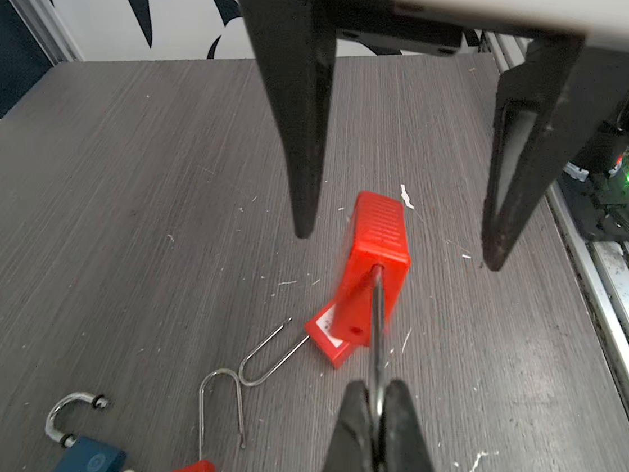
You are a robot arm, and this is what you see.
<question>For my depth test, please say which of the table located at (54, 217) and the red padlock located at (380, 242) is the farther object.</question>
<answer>table</answer>
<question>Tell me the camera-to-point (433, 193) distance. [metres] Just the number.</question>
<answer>0.399</answer>
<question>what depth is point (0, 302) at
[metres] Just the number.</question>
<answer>0.408</answer>
